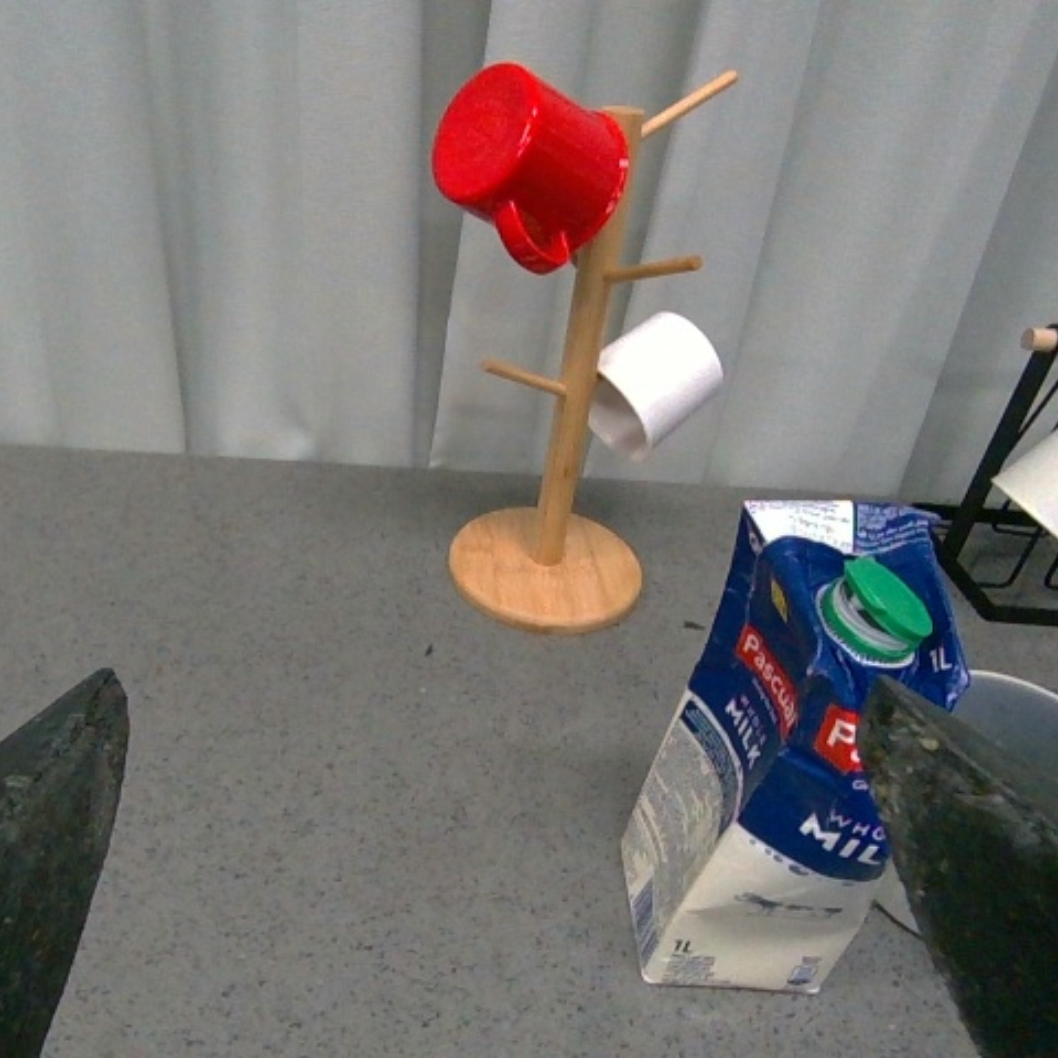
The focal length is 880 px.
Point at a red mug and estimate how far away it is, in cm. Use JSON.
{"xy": [527, 159], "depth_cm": 38.5}
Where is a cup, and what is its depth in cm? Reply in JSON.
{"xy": [660, 373], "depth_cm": 51.3}
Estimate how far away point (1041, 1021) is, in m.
0.07
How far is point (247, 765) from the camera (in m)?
0.45
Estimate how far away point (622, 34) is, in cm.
55.1
